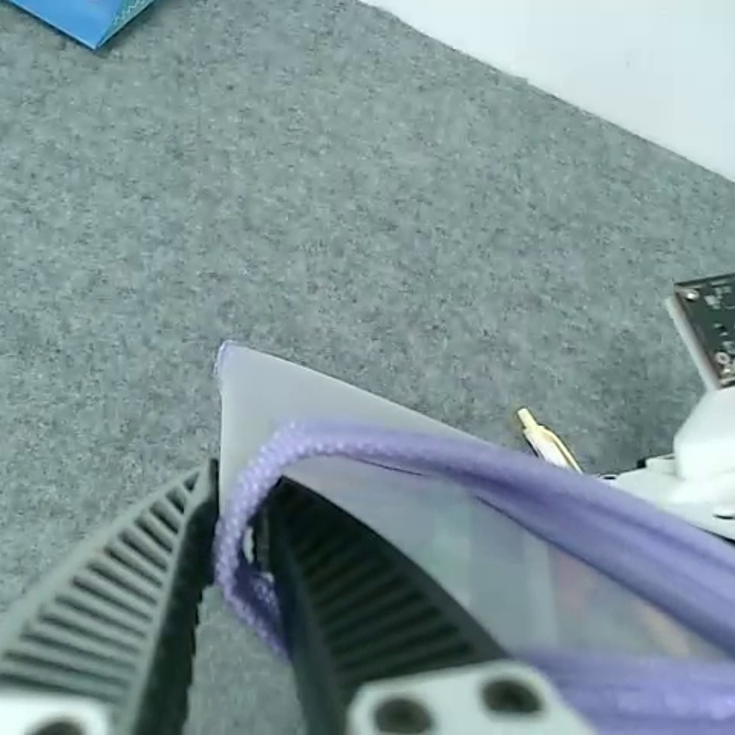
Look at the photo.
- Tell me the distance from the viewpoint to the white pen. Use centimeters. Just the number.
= 35.5
